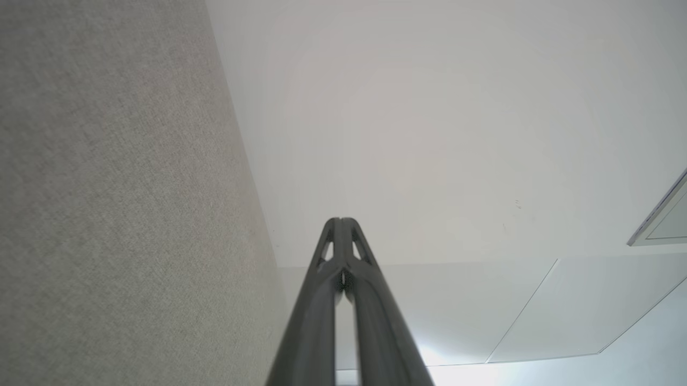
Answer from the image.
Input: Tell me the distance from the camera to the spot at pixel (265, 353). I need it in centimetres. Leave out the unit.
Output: 38.7
